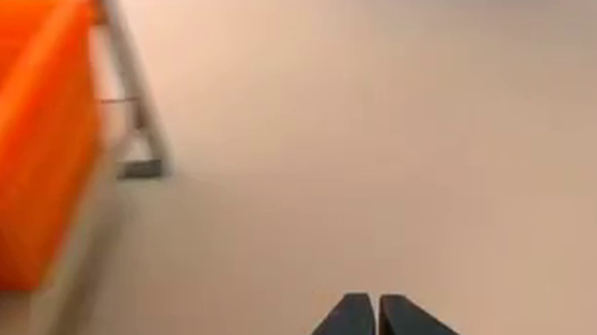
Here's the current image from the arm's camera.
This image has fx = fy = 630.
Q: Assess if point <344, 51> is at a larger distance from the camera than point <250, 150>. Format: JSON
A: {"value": true}
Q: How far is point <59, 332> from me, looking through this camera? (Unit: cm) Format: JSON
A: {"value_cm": 27.9}
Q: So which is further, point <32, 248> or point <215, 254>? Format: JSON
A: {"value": "point <215, 254>"}
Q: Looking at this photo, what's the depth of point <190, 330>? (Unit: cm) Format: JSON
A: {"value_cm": 27.3}
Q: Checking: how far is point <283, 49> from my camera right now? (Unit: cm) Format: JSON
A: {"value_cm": 41.7}
